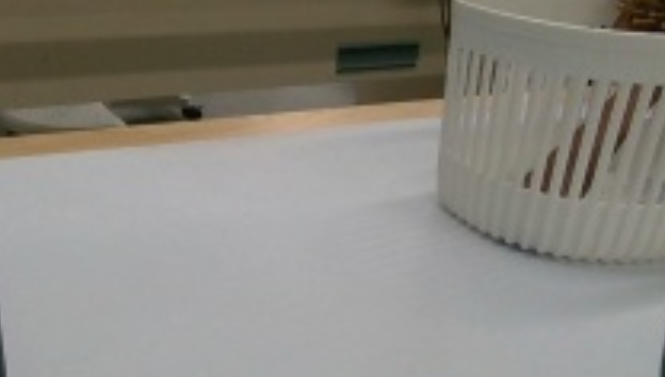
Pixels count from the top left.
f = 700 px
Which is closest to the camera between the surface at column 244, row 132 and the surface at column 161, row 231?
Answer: The surface at column 161, row 231.
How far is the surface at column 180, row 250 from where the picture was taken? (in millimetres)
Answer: 302 mm.
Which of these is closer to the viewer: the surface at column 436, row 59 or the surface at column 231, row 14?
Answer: The surface at column 231, row 14.
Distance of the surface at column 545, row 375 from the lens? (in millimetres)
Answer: 244 mm.
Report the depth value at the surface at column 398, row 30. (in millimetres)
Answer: 1648 mm.
